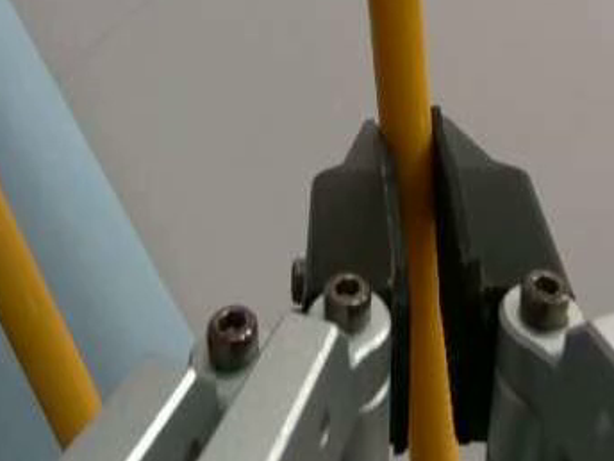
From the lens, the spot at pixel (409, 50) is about 11.3 cm away.
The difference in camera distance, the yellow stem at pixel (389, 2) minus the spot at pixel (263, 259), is -42.9 cm.
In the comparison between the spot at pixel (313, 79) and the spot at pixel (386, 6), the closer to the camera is the spot at pixel (386, 6).
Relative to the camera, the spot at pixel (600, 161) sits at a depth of 56.9 cm.
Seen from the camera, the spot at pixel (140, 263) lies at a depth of 52.0 cm.
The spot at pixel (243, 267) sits 53.9 cm from the camera.
